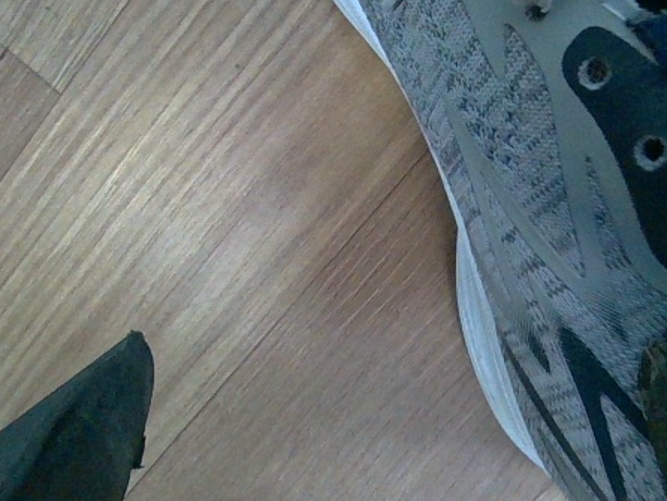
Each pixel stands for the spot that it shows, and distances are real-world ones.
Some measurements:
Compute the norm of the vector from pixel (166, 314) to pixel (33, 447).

0.123 metres.

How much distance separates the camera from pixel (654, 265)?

0.092 metres.

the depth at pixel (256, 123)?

0.181 metres.

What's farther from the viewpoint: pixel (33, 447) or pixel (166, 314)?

Pixel (166, 314).

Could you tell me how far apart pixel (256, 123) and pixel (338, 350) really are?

0.076 metres.

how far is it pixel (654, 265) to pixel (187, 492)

0.167 metres.

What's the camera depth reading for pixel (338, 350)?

0.191 metres.

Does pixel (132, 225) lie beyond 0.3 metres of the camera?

No.

